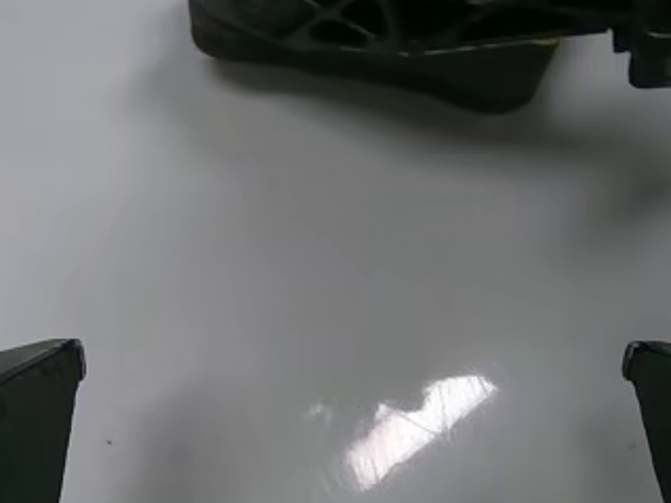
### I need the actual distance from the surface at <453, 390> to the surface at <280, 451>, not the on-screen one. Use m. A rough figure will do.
Just about 0.03 m.

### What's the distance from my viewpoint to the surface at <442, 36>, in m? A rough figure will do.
Looks like 0.13 m.

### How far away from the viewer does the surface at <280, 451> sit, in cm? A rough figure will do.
That's 14 cm.

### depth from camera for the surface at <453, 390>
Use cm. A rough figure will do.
It's roughly 15 cm from the lens.

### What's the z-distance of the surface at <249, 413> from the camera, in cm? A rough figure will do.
The surface at <249, 413> sits about 14 cm away.

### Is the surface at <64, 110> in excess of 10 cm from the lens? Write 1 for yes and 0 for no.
1

